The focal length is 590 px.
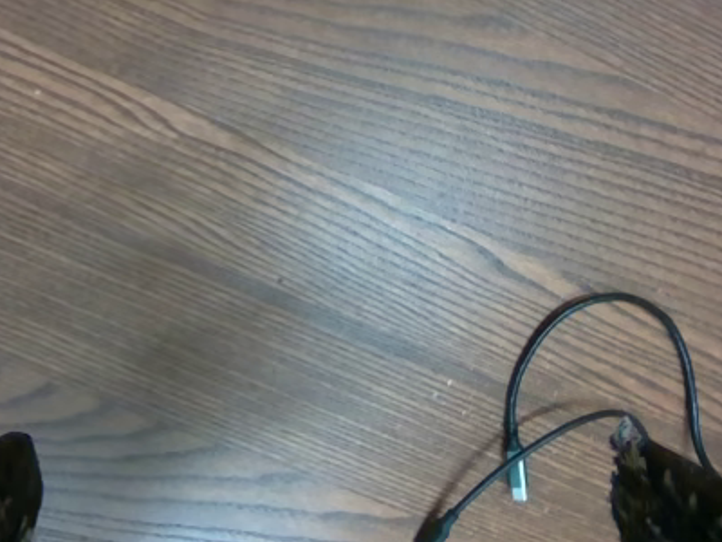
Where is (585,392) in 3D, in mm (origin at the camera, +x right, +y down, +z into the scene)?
(133, 72, 355)

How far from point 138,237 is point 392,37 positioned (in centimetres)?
17.8

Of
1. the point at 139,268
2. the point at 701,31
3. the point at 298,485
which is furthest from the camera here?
the point at 701,31

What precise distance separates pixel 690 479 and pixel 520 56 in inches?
11.90

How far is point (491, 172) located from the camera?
0.339 metres

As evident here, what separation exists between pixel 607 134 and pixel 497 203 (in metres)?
0.079

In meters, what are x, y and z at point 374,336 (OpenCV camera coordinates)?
(0.007, 0.037, 0.332)

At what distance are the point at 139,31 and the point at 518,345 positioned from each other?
27.3cm

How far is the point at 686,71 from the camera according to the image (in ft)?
1.169

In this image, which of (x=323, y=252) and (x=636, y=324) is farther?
(x=636, y=324)

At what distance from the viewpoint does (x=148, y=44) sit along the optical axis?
0.304 metres

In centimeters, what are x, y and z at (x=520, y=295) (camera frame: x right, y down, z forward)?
(9.2, 1.4, 34.5)

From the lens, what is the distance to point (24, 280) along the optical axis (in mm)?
300

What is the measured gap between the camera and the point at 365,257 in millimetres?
329

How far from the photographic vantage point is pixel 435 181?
0.333 meters

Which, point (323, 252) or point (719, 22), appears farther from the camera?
point (719, 22)

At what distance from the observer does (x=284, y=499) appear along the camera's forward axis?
329mm

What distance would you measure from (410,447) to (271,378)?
8.9 centimetres

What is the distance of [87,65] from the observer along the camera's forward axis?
0.981 feet

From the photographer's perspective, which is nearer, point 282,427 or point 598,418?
point 282,427

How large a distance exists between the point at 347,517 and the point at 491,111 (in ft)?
0.806

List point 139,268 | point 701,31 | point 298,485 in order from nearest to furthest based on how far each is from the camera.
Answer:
1. point 139,268
2. point 298,485
3. point 701,31

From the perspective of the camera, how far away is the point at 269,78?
315mm
